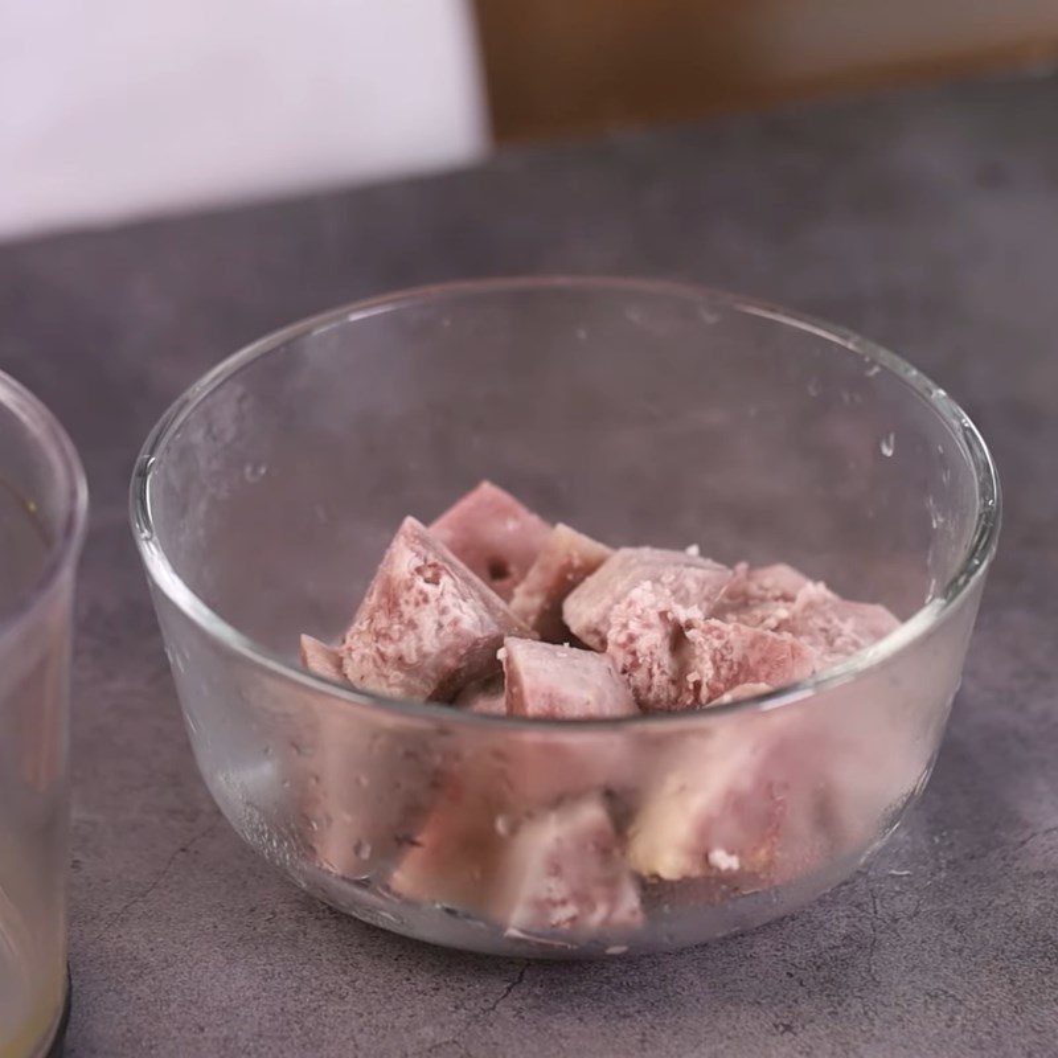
Let me know the depth of the taro chunk near [694, 653]. Give it in inches. Answer: About 18 inches
Compute the depth of the surface at [548, 738] in camera coordinates. Give it in inches. Answer: About 16 inches
i need the depth for the surface at [857, 631]
Give it in inches. Answer: About 19 inches
Straight-line distance, the surface at [548, 738] to the taro chunk near [694, 653] in inches? Answer: About 2 inches
